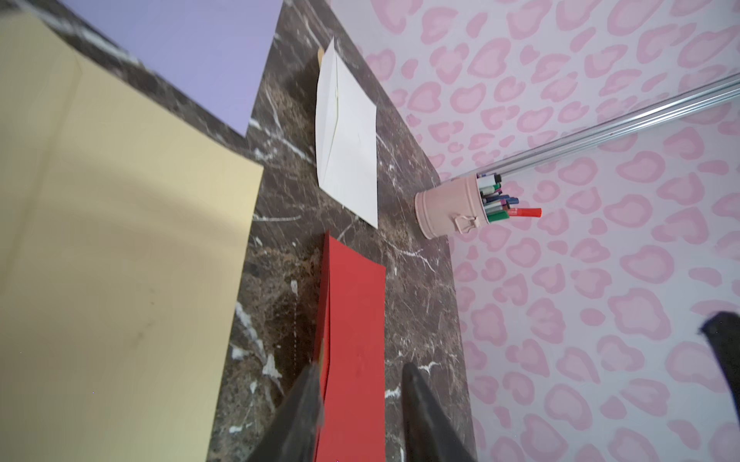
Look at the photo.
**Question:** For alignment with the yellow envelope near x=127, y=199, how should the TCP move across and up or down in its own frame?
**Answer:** left: 121 millimeters and up: 41 millimeters

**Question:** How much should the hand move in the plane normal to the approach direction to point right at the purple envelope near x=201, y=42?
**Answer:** left: 117 millimeters and up: 118 millimeters

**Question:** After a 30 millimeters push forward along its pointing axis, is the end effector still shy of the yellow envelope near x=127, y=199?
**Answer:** yes

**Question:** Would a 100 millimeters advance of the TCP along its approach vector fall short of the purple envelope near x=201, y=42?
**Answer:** yes

